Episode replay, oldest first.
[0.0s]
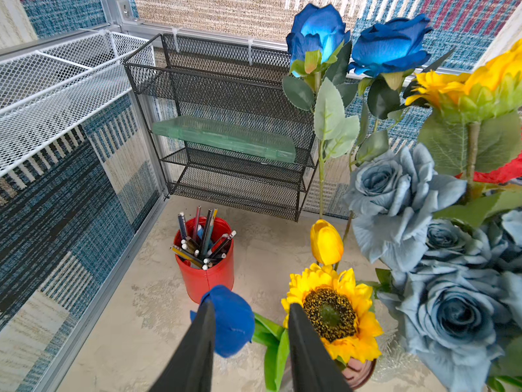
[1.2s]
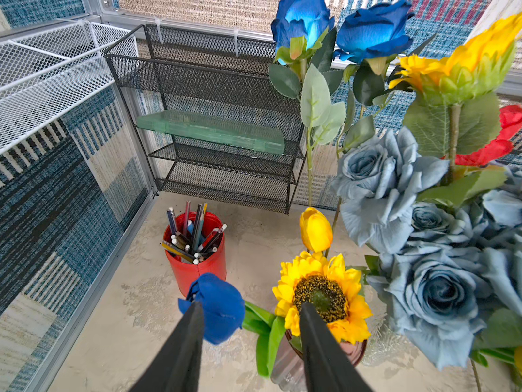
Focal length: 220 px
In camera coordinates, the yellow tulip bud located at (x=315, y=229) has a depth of 22.7 centimetres.
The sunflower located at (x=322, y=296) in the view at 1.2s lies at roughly 22.2 centimetres from the camera.
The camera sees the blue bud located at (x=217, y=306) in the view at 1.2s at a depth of 12.8 centimetres.
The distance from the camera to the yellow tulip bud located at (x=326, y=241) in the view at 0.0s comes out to 22.6 centimetres.
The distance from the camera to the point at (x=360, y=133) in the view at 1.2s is 22.6 centimetres.
